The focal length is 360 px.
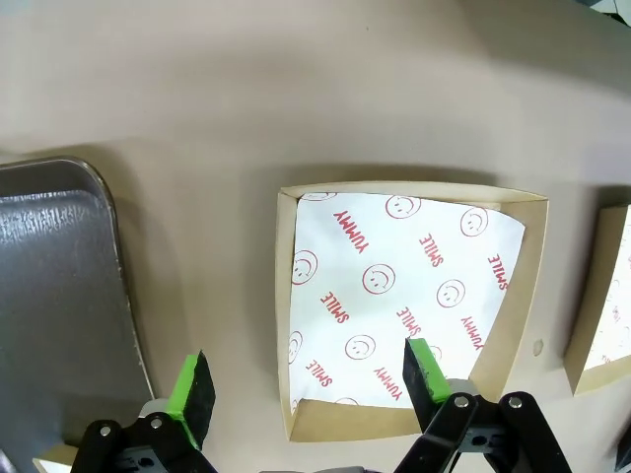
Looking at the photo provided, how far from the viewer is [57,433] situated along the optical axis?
0.705 ft

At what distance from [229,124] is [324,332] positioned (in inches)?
4.83

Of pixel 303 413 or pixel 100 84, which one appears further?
pixel 303 413

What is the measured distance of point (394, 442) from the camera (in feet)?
0.760

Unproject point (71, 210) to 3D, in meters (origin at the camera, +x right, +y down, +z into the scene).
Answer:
(-0.130, -0.018, 0.166)

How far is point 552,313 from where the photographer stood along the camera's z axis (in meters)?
0.208

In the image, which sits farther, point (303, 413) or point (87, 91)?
point (303, 413)

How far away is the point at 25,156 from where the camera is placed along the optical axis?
15.9cm

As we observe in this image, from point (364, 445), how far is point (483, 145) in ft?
0.708

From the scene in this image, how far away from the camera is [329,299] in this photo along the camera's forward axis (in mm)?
191

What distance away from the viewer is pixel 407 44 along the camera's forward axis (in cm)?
15.9

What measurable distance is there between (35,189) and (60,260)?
44 millimetres

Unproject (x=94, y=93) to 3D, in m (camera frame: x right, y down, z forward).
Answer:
(-0.114, -0.080, 0.154)

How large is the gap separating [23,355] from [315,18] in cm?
28.9

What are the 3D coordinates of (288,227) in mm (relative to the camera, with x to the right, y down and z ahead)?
(-10, -8, 172)

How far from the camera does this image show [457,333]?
19.9 cm

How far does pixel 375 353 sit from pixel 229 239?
10.7 cm

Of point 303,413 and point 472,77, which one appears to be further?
point 303,413

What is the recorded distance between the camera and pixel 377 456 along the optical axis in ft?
0.770

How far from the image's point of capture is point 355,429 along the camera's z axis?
0.192 meters

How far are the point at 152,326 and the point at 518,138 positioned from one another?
23.9 cm
